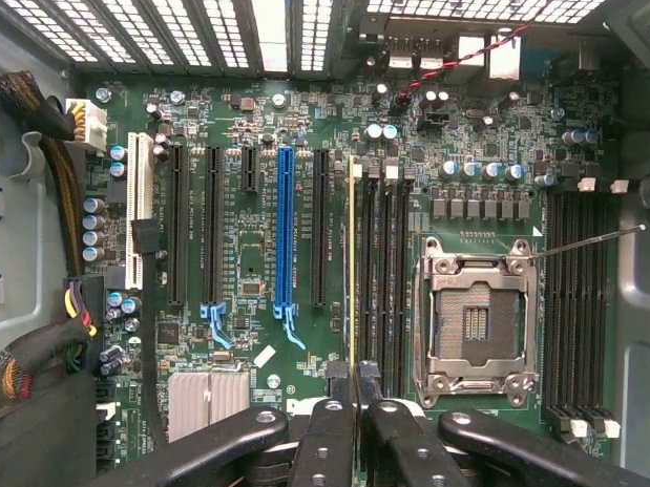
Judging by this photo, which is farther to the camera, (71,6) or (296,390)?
(296,390)

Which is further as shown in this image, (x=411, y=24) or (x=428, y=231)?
(x=428, y=231)

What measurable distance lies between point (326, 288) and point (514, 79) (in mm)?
156

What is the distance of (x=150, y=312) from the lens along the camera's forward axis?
0.23m

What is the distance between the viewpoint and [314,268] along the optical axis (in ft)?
0.79

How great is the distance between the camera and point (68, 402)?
19.0cm

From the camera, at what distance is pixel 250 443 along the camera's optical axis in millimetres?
90

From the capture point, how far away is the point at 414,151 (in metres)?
0.25

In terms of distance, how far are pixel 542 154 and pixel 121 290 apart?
26.4 centimetres

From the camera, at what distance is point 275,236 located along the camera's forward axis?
239 mm

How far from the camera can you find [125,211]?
0.24m

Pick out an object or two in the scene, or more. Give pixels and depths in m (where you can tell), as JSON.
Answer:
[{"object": "motherboard", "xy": [251, 252], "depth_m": 0.243}, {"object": "CPU socket", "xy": [476, 320], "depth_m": 0.249}, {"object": "ram", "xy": [351, 265]}]

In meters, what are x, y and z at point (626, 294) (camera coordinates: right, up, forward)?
(0.187, -0.032, 0.254)

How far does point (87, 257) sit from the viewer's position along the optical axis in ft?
0.75

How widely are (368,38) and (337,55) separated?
0.074 feet

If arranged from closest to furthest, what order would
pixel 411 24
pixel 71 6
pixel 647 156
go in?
pixel 71 6 → pixel 411 24 → pixel 647 156

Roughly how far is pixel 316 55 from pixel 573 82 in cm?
16.1

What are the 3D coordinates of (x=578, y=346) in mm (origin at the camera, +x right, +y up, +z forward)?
(156, -64, 252)
